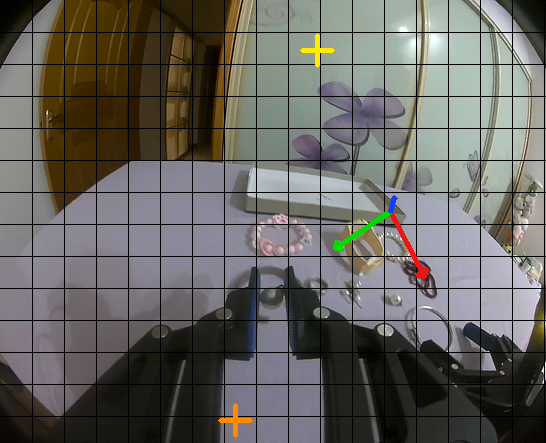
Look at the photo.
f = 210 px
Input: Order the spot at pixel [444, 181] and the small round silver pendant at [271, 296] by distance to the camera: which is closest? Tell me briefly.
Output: The small round silver pendant at [271, 296].
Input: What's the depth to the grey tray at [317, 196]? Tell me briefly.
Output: I'd say 409 mm.
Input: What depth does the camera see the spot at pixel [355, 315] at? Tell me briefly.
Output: It's about 182 mm away.
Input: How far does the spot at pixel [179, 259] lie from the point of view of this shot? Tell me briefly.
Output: Roughly 218 mm from the viewpoint.
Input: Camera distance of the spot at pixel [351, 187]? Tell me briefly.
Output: 489 mm, roughly.
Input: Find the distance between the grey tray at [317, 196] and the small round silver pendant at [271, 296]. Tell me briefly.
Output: That's roughly 321 mm.
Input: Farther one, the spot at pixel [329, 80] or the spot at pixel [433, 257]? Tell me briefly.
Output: The more distant is the spot at pixel [329, 80].
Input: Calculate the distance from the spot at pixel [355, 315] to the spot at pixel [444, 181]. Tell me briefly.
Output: Just about 1270 mm.
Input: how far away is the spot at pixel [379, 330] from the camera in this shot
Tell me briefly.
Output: It's about 60 mm away.
